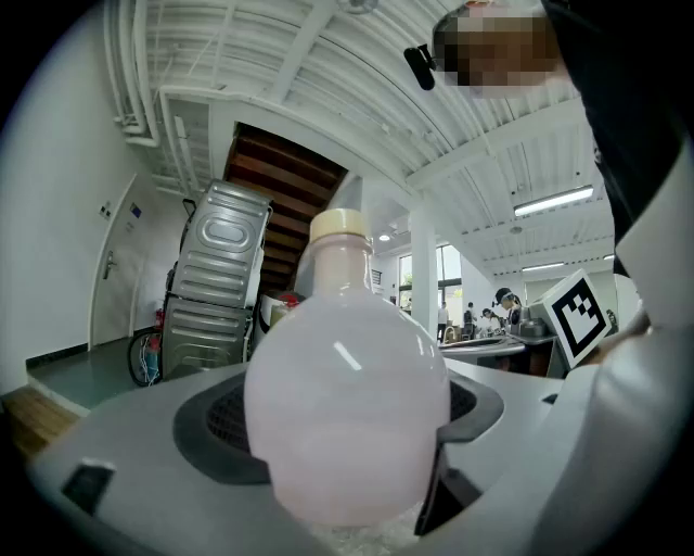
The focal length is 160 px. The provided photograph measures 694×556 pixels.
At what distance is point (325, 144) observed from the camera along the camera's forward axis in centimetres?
124.0

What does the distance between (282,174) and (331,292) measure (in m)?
1.996

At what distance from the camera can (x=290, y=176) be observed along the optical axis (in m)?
1.589

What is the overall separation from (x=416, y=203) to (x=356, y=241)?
2.220 m

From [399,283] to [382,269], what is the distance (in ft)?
2.000

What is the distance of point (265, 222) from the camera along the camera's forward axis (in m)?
1.068

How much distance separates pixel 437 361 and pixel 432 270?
1.901 meters

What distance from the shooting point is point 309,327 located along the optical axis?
6.5 cm

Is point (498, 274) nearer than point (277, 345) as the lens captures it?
No

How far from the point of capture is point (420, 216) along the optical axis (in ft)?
6.188

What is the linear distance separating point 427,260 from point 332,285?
1.912 metres

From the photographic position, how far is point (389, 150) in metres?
1.447

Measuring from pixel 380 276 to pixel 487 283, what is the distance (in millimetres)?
3823

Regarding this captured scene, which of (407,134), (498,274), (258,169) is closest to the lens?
(407,134)

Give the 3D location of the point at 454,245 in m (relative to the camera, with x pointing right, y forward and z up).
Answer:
(1.988, 2.670, 0.630)

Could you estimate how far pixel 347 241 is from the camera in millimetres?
79

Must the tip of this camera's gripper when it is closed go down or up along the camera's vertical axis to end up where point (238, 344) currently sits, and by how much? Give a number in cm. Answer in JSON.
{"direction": "down", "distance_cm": 34.8}

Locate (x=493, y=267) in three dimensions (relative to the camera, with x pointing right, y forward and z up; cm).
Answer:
(448.8, 401.3, 38.1)

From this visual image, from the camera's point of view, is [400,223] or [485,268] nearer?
[400,223]

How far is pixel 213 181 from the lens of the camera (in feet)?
2.750

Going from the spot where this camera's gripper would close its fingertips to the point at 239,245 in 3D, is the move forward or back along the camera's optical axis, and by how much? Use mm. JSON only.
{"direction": "forward", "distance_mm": 827}

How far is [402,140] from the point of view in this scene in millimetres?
1314

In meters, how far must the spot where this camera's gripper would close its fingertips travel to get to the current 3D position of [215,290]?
1.077

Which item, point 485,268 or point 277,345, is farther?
point 485,268

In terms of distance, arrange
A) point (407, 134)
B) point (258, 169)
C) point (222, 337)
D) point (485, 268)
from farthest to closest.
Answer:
point (485, 268) → point (258, 169) → point (407, 134) → point (222, 337)

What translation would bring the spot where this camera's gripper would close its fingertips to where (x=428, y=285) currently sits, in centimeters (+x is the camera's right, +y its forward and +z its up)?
(88.5, 156.6, 0.0)

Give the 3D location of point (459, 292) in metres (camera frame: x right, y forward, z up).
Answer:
(3.706, 4.789, -0.414)
